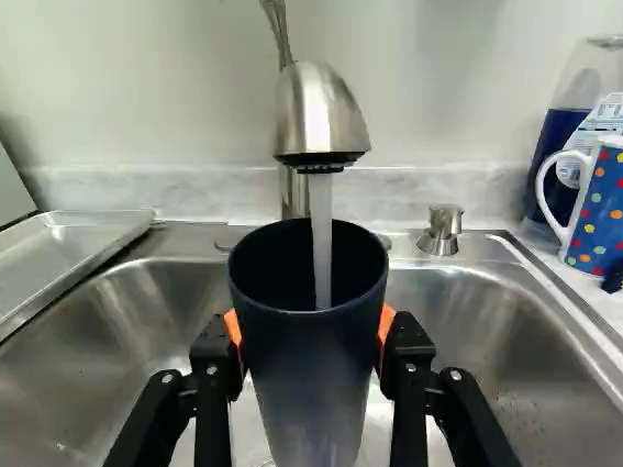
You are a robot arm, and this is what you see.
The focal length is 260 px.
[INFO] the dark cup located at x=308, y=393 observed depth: 110 millimeters
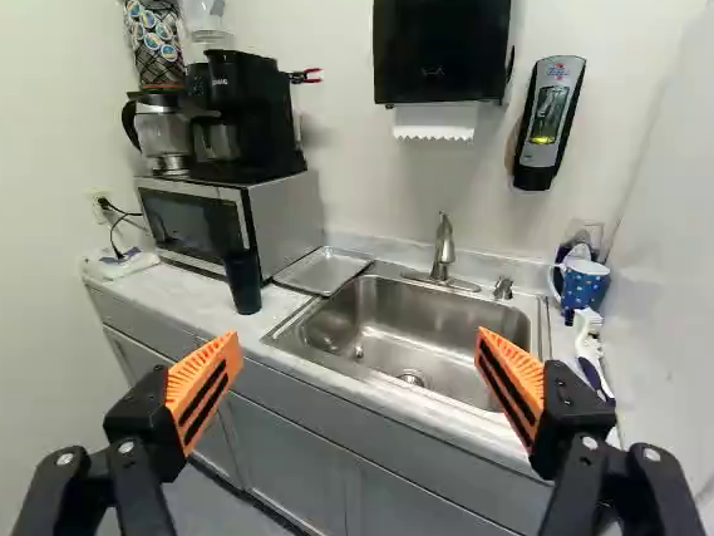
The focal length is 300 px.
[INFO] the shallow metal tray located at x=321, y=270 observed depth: 1077 millimeters
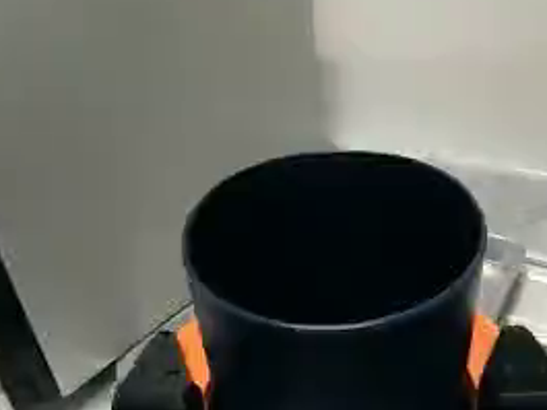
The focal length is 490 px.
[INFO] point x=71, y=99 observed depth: 320 millimeters
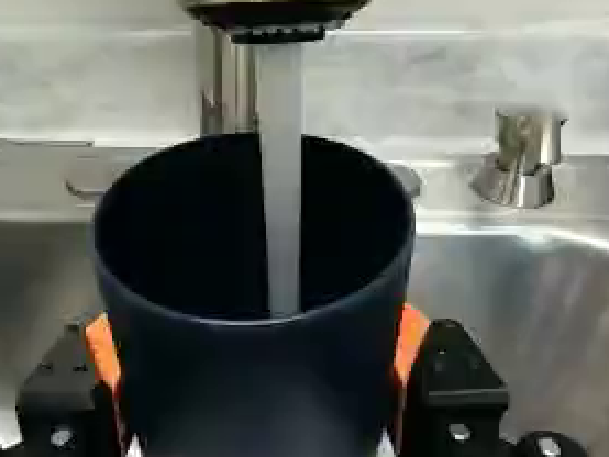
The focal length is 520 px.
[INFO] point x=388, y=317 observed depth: 112 millimeters
